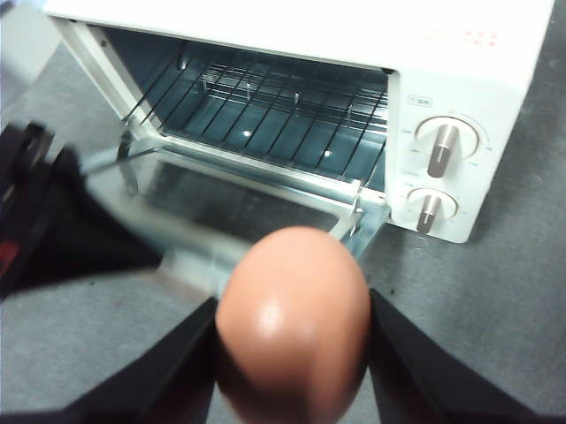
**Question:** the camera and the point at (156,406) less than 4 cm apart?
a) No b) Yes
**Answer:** a)

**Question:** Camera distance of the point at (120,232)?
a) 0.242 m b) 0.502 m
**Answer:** a)

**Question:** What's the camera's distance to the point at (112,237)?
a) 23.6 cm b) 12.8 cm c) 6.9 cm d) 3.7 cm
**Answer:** a)

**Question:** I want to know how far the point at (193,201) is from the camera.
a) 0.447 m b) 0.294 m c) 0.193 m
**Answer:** a)

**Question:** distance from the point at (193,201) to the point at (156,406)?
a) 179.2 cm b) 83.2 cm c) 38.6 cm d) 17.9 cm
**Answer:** c)

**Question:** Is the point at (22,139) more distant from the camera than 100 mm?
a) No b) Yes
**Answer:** b)

